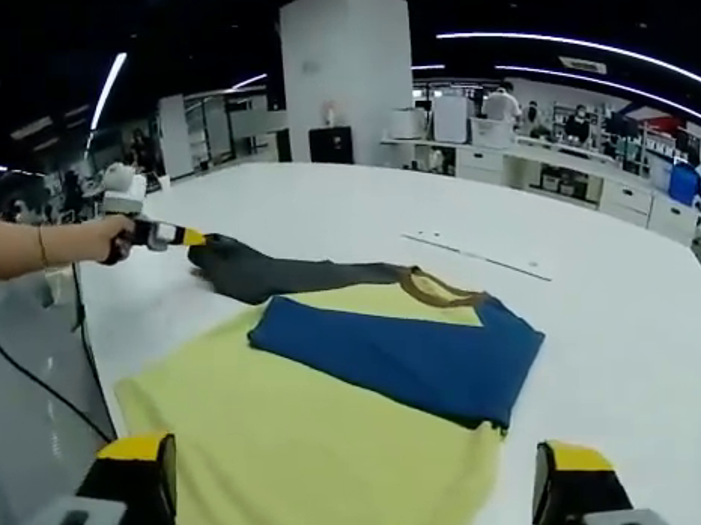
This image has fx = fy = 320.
If I drew a straight line from point (501, 486) to the pale yellow rectangular cloth template at (304, 465), how long would it be? Answer in cm. Return JSON.
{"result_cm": 15.8}
What's the z-distance of the pale yellow rectangular cloth template at (304, 465) from the camera? Answer in cm. Return JSON.
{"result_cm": 21.3}
How distant is point (352, 402) from point (107, 461)? Answer in cm. Return JSON.
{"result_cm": 23.4}
Tell me the distance from the viewpoint to point (352, 402). Answer in cm. Return JSON.
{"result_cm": 27.1}
I want to know how far point (548, 325) is from point (552, 202). Answer in cm. Return JSON.
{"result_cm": 70.2}
What's the range from the camera to point (142, 184)? Answer in cm. Return JSON.
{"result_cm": 37.9}
